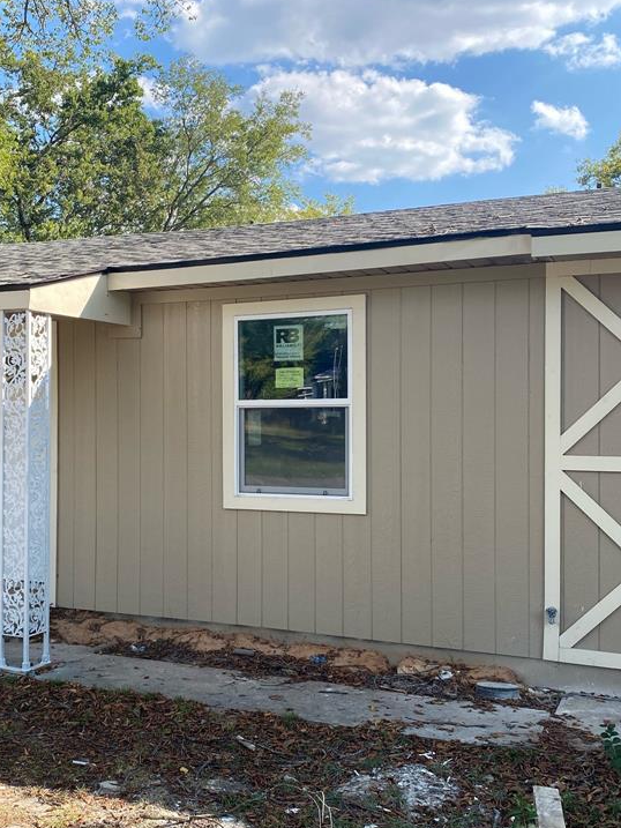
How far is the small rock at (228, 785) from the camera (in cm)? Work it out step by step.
Edges: (203, 784), (247, 790)
Physical size ~ 19.5 cm
Size in pixels = sqrt((247 - 203)**2 + (790 - 784)**2) = 44 px
Focal length ~ 810 px
Depth = focal length * physical size / size in pixels = 810 * 19.5 / 44 = 359.0 cm
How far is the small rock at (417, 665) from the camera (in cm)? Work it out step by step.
Edges: (396, 666), (439, 666)
Physical size ~ 27.1 cm
Size in pixels = 439 - 396 = 43 px
Depth = focal length * physical size / size in pixels = 810 * 27.1 / 43 = 510.5 cm
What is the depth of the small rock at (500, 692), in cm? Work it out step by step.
Edges: (474, 689), (520, 693)
Physical size ~ 26.9 cm
Size in pixels = sqrt((520 - 474)**2 + (693 - 689)**2) = 46 px
Depth = focal length * physical size / size in pixels = 810 * 26.9 / 46 = 473.7 cm
